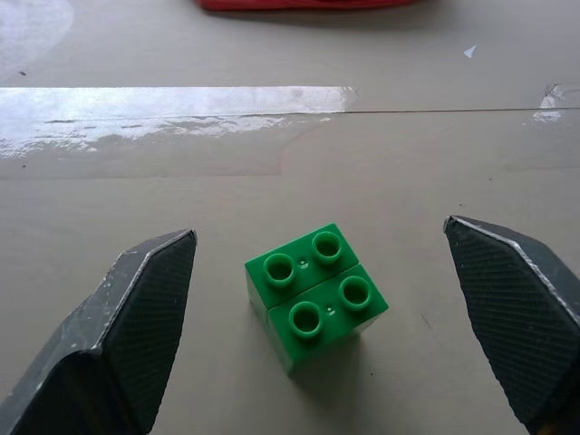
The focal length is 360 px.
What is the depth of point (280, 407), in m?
0.115
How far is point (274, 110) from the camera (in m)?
0.190
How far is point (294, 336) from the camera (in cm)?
9.8
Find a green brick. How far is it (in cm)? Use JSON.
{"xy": [304, 281], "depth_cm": 10.6}
